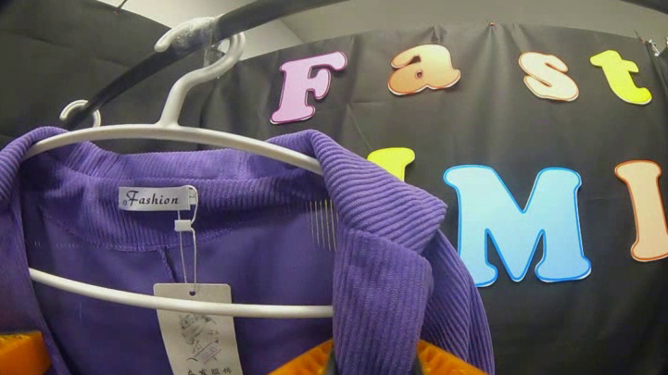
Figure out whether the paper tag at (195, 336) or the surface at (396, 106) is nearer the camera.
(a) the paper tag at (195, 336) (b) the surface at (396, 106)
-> a
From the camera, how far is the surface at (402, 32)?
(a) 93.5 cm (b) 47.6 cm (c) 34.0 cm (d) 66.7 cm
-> a
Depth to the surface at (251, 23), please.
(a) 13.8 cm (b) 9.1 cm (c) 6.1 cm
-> a
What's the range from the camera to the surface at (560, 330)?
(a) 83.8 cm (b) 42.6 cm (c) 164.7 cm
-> b
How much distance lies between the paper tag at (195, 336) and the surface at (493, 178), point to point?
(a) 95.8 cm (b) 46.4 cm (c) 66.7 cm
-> c
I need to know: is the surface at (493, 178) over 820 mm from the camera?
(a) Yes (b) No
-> b
